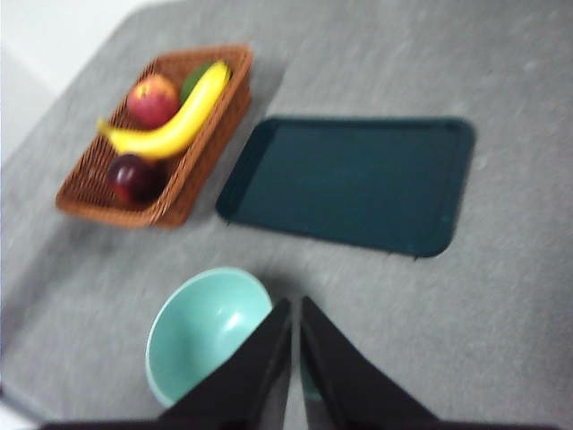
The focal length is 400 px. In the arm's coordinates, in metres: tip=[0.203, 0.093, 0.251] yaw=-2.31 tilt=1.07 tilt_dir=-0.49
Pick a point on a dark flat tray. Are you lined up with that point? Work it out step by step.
Dark flat tray: pixel (349, 182)
Going straight down, the gripper lands: below the image
Offset right in the image ≈ -0.029 m
Offset up in the image ≈ 0.237 m
Image right, in the arm's axes = (cos(yaw), sin(yaw)) = (cos(-2.31), sin(-2.31)) = (-0.674, -0.739)
Image up, in the arm's axes = (-sin(yaw), cos(yaw)) = (0.739, -0.674)
Move = offset right × image right + offset up × image up = -0.029 × (-0.674, -0.739) + 0.237 × (0.739, -0.674) = (0.195, -0.138) m
Target = tip + move = (0.203, 0.093) + (0.195, -0.138) = (0.398, -0.045) m
Length of the move = √(0.195² + (-0.138)²) = 0.239 m
Lined up (within 0.02 m)? 0.239 ≥ 0.02, so no
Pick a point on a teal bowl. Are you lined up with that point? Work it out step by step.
Teal bowl: pixel (209, 332)
Going straight down, the gripper lands: below the image
Offset right in the image ≈ -0.178 m
Offset up in the image ≈ 0.090 m
Image right, in the arm's axes = (cos(yaw), sin(yaw)) = (cos(-2.31), sin(-2.31)) = (-0.674, -0.739)
Image up, in the arm's axes = (-sin(yaw), cos(yaw)) = (0.739, -0.674)
Move = offset right × image right + offset up × image up = -0.178 × (-0.674, -0.739) + 0.090 × (0.739, -0.674) = (0.186, 0.071) m
Target = tip + move = (0.203, 0.093) + (0.186, 0.071) = (0.389, 0.164) m
Length of the move = √(0.186² + 0.071²) = 0.199 m
Lined up (within 0.02 m)? 0.199 ≥ 0.02, so no
